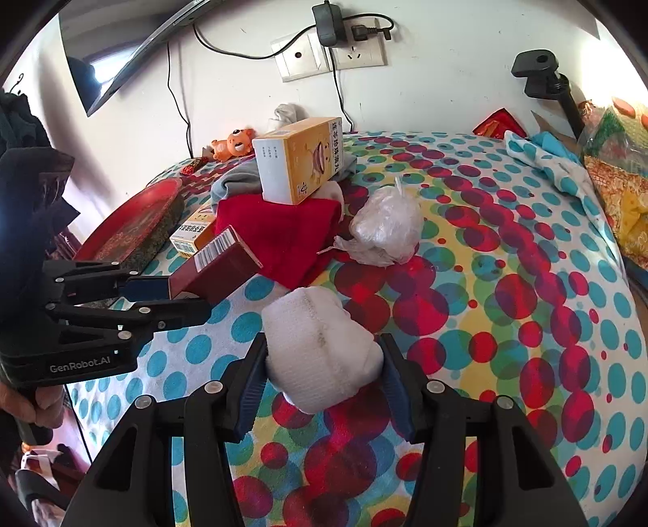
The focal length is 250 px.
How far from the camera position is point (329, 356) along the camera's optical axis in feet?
0.291

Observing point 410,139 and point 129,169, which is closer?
point 410,139

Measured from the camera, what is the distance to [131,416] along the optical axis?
50 mm

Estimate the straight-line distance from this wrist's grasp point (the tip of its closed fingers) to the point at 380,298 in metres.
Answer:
0.048

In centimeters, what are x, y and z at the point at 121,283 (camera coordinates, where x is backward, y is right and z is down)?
(-13.6, -14.5, 0.6)

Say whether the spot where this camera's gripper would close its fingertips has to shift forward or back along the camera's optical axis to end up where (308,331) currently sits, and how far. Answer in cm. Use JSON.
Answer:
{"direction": "back", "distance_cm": 3.4}

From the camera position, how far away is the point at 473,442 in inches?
3.34

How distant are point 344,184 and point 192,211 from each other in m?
0.223

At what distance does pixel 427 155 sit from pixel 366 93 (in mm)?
154

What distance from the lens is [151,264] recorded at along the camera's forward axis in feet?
0.847

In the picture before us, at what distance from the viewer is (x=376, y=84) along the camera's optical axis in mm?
296

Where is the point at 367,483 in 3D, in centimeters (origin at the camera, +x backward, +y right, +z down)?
(-8.5, 2.1, 9.8)

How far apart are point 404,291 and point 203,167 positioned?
497 millimetres

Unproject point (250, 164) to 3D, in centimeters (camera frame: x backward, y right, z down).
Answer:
(-21.3, -6.9, -10.5)

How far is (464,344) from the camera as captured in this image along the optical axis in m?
0.119

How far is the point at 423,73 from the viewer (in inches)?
10.10

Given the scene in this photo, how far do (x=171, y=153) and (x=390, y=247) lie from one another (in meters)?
0.627

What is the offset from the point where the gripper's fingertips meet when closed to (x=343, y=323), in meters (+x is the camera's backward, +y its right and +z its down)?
(0.028, 0.007, -0.017)

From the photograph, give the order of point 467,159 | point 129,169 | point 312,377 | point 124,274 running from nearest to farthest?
1. point 312,377
2. point 124,274
3. point 467,159
4. point 129,169

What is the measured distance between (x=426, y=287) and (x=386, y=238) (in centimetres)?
4.1

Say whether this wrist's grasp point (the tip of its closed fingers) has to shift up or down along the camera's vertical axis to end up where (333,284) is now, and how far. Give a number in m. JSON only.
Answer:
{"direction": "up", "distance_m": 0.030}

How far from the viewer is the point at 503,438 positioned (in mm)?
45

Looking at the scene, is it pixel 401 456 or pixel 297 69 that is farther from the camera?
pixel 297 69

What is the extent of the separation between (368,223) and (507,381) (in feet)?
0.426

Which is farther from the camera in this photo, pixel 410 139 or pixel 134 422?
pixel 410 139

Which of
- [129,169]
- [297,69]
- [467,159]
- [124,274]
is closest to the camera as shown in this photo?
[124,274]

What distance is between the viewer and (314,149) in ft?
0.547
